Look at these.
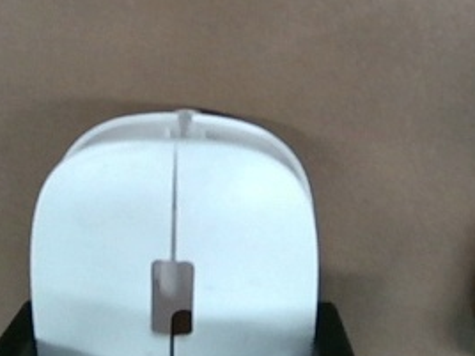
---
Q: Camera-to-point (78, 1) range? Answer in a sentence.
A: I'd say 13.5 centimetres.
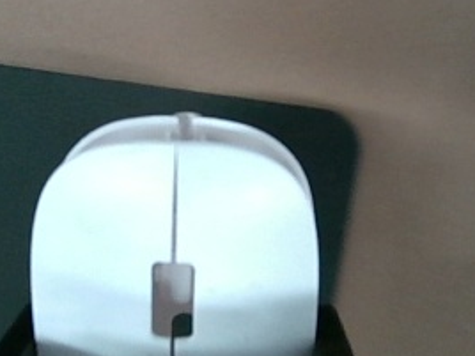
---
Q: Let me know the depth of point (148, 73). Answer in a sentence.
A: That's 19.2 centimetres.
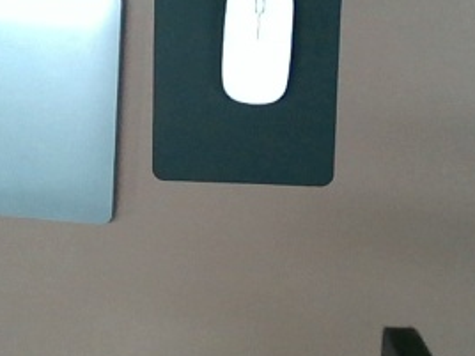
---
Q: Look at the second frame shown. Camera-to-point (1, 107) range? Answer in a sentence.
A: I'd estimate 19.7 centimetres.
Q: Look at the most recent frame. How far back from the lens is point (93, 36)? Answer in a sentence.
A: It's 59.9 centimetres away.
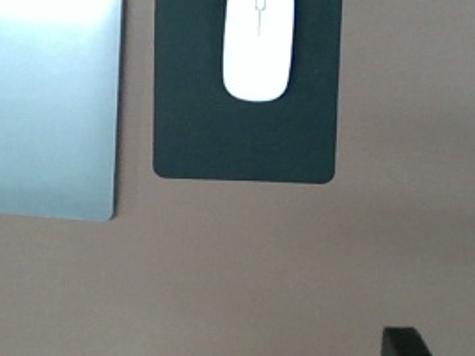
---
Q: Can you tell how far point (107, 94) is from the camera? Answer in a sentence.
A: It's about 61.0 centimetres away.
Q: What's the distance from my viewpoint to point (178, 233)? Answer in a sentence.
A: It's about 64.5 centimetres away.
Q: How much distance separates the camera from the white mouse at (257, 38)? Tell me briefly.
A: Maybe 59.0 centimetres.
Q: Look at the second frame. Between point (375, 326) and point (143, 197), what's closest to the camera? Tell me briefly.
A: Should be point (143, 197).
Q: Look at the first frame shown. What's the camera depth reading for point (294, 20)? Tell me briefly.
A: Close to 13.6 centimetres.
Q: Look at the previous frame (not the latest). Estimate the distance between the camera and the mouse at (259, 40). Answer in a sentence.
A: The depth is 59.2 centimetres.
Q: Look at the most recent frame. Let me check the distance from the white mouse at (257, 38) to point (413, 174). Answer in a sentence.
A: The distance is about 18.7 centimetres.
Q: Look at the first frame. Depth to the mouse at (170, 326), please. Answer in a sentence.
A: The depth is 13.8 centimetres.
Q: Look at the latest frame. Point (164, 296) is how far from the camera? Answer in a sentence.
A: It's 66.0 centimetres away.
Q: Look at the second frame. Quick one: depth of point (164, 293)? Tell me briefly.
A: Roughly 13.4 centimetres.
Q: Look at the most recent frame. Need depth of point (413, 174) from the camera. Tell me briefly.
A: Somewhere near 62.4 centimetres.
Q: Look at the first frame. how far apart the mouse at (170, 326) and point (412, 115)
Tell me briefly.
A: Straight line: 6.5 centimetres.
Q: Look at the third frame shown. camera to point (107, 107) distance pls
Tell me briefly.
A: 61.4 centimetres from the camera.
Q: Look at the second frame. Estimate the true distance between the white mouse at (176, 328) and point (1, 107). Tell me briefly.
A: About 9.7 centimetres.
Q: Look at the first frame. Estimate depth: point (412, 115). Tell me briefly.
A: Close to 14.2 centimetres.
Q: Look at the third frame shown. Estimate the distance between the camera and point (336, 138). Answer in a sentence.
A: It's 62.0 centimetres away.
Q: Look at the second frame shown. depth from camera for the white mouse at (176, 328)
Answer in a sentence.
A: It's roughly 13.6 centimetres from the lens.
